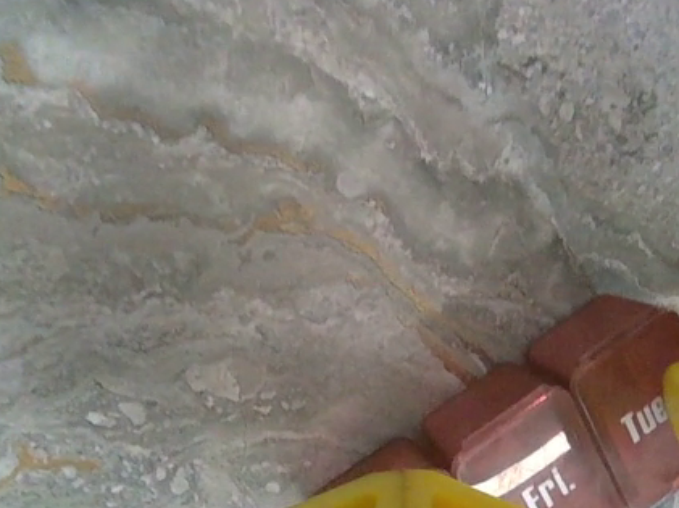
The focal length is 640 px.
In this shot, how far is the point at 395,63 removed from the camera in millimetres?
125

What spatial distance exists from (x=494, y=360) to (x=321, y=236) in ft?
0.159

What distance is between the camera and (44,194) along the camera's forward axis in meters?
0.113

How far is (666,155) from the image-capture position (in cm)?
14.3

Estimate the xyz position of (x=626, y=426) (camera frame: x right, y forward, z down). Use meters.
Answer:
(0.058, 0.122, 0.035)

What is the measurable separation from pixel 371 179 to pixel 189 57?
0.040m

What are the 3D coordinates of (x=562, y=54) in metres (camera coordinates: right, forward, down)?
(0.048, 0.133, -0.043)

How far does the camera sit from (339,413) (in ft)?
0.430

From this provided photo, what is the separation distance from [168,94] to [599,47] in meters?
0.091

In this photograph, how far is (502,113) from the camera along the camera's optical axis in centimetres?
13.2

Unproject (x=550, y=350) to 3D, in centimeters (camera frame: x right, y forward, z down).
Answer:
(4.5, 13.0, 2.0)

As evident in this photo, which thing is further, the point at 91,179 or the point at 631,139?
the point at 631,139

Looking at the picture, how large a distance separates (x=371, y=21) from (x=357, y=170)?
2.8 centimetres

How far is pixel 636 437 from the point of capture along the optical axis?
0.123 m

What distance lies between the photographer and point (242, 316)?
12.4 cm

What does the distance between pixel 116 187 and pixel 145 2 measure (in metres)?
0.032

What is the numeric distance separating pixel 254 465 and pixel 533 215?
3.11 inches

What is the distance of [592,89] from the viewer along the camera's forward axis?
0.136m

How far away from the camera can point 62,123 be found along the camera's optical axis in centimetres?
11.2

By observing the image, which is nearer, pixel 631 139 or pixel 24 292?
pixel 24 292
